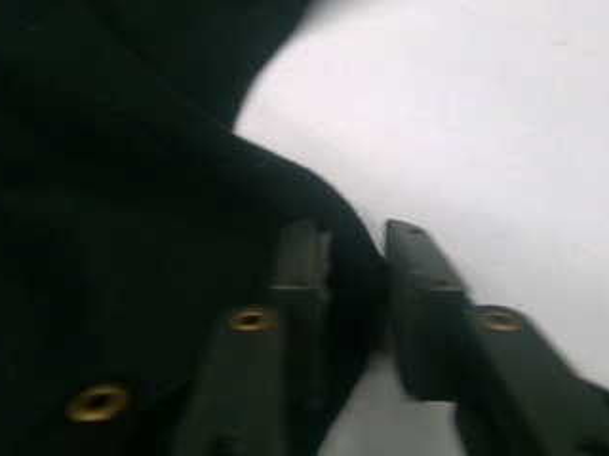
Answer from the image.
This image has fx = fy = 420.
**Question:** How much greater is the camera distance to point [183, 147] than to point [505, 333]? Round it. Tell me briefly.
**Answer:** Approximately 0.08 metres.

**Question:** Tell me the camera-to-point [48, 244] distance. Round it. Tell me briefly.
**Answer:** Approximately 0.14 metres.

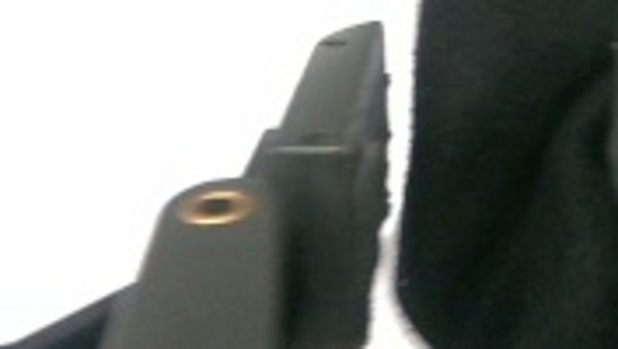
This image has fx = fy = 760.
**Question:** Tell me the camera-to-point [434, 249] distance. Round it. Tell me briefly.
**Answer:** Approximately 0.15 metres.

